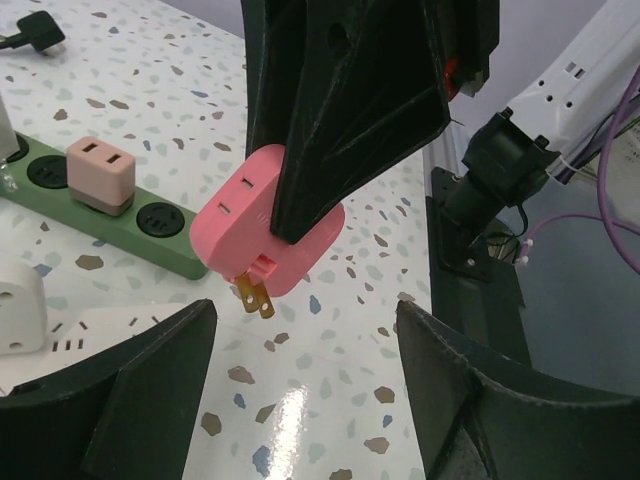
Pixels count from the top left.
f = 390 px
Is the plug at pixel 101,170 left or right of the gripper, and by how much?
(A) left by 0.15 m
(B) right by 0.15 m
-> A
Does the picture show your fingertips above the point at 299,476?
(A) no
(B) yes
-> B
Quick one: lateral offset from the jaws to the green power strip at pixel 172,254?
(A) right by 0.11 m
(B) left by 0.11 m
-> B
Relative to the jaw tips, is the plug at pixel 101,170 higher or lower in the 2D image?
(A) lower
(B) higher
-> B
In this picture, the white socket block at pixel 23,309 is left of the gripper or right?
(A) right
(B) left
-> B
